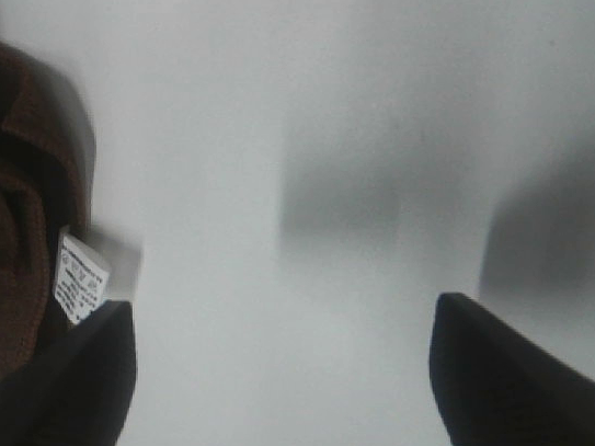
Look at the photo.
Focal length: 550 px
label in view:
YES
the surface at column 425, row 387 z distance from camera:
6.3 inches
